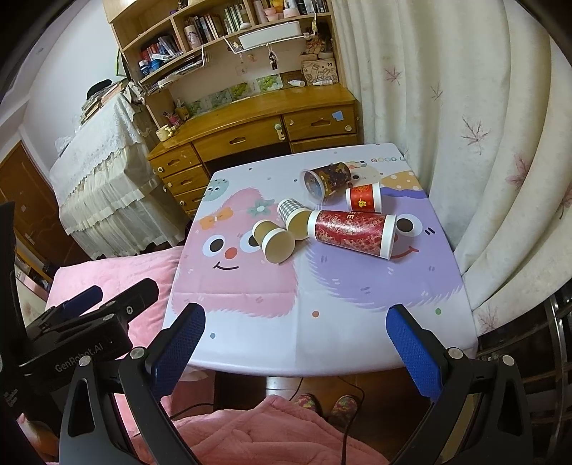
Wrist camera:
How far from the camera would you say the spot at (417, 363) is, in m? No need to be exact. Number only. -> 0.07
